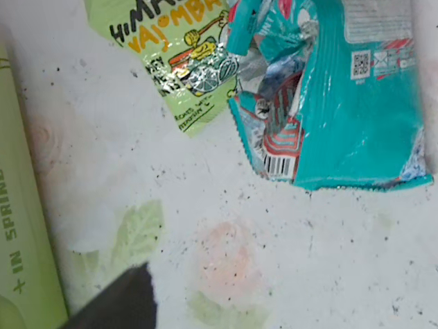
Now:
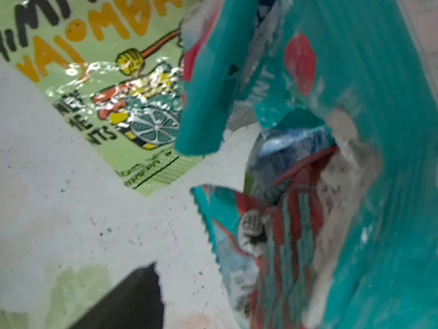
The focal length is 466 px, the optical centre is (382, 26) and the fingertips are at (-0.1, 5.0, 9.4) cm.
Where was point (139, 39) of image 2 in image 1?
[198, 24]
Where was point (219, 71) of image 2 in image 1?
[248, 11]
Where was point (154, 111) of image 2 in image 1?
[204, 67]
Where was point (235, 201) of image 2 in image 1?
[253, 96]
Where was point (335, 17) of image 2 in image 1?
out of view
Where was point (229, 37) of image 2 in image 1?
out of view
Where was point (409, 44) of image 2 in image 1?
out of view
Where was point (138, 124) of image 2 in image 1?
[194, 77]
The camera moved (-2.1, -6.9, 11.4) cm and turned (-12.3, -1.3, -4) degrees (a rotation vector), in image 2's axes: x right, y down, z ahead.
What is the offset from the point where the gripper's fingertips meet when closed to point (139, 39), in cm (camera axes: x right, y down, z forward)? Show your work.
Match in image 1: (198, 24)
Lens distortion: small
With the camera's turn undone = (198, 24) rotated by (12.3, 1.3, 4) degrees = (209, -90)
Disparity in y = -90 − 39 = -129 px
Pixels from centre = -90 − 26 = -116 px
Depth = (focal length × move down − pixels from centre × move ahead) / disparity = (466 × (-6.9) − (-116) × 11.4) / (-129) = (-3215.4 − (-1322.4)) / (-129) = -1893 / (-129) = 14.7 cm
Right of the camera = (x − centre x) × depth / focal length = (139 − 382) × 14.7 / 466 = -7.7 cm
Down from the camera = (y − centre y) × depth / focal length = (39 − 26) × 14.7 / 466 = 0.4 cm
From the fingertips = (right, down, depth) − fingertips = (-7.7, 0.4, 14.7) − (-0.1, 5.0, 9.4) = (-7.6, -4.6, 5.3) cm
Is that point where the fingertips would close? no
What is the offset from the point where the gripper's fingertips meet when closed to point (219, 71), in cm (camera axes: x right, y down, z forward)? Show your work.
Match in image 1: (248, 11)
Lens distortion: small
With the camera's turn undone = (248, 11) rotated by (12.3, 1.3, 4) degrees = (260, -100)
Disparity in y = -100 − 71 = -171 px
Pixels from centre = -100 − 26 = -126 px
Depth = (focal length × move down − pixels from centre × move ahead) / disparity = (466 × (-6.9) − (-126) × 11.4) / (-171) = (-3215.4 − (-1436.4)) / (-171) = -1779 / (-171) = 10.4 cm
Right of the camera = (x − centre x) × depth / focal length = (219 − 382) × 10.4 / 466 = -3.6 cm
Down from the camera = (y − centre y) × depth / focal length = (71 − 26) × 10.4 / 466 = 1.0 cm
From the fingertips = (right, down, depth) − fingertips = (-3.6, 1.0, 10.4) − (-0.1, 5.0, 9.4) = (-3.5, -4.0, 1.0) cm
Is that point where the fingertips would close? no
